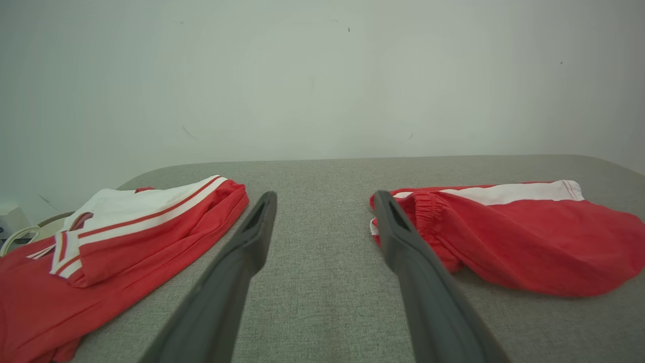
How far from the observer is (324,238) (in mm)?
256

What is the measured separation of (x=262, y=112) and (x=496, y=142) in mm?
616

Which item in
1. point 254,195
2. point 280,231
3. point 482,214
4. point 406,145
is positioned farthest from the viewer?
point 406,145

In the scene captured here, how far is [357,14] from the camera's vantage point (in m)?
0.508

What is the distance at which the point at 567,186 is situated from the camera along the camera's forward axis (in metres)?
0.318

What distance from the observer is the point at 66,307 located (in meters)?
0.169

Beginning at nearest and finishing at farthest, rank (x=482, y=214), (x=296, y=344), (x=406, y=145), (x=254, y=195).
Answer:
(x=296, y=344)
(x=482, y=214)
(x=254, y=195)
(x=406, y=145)

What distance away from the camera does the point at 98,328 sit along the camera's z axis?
18.0cm

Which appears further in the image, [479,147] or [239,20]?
[479,147]

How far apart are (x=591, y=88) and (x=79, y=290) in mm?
1049

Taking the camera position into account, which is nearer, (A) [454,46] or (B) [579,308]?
(B) [579,308]

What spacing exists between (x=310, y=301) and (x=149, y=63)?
590 millimetres

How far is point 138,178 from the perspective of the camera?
0.446 metres

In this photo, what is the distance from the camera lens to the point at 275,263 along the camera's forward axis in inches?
9.04

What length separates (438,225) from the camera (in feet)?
0.676

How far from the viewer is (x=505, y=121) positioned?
627mm

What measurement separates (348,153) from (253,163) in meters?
0.270

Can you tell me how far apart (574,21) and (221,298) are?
0.883 meters

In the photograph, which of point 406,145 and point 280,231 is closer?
point 280,231

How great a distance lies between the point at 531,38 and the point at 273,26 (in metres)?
0.596

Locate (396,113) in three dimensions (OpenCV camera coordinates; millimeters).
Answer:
(185, -150, 599)

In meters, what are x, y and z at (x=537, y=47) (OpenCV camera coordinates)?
(0.518, -0.305, 0.558)

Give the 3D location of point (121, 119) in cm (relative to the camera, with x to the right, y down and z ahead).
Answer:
(-46.2, -13.0, 55.6)
